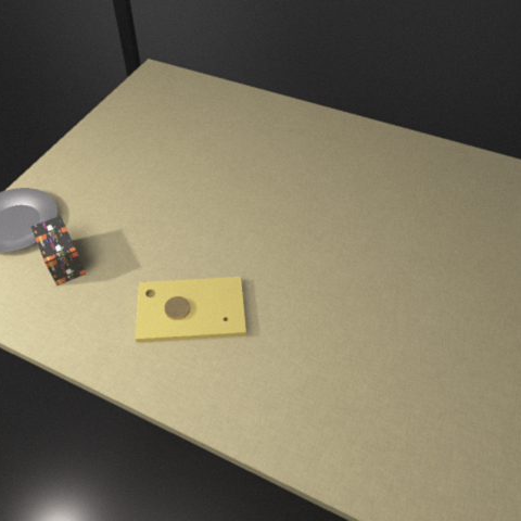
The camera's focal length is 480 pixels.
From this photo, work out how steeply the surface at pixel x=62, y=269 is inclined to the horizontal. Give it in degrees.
90 degrees
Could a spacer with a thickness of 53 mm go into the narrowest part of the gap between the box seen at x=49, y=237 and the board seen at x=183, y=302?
yes
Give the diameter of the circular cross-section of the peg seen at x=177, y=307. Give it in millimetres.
45 mm
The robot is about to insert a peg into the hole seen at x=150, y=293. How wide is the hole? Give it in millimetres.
19 mm
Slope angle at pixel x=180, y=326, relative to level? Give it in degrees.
1 degree
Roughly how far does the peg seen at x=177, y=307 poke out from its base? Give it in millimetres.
7 mm
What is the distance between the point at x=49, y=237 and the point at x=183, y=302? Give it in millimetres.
270 mm
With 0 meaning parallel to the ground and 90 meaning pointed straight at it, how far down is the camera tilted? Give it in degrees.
52 degrees
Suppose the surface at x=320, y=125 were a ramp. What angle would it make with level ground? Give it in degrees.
0 degrees
